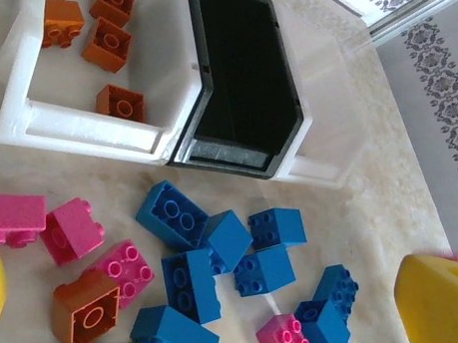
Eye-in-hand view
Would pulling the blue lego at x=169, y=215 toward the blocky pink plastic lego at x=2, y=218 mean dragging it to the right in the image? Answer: No.
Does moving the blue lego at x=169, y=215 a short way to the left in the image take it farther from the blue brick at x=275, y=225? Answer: Yes.
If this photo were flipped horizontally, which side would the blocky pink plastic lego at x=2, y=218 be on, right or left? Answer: Right.
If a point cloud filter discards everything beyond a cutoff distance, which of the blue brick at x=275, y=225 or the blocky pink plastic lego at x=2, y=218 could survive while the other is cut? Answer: The blocky pink plastic lego.
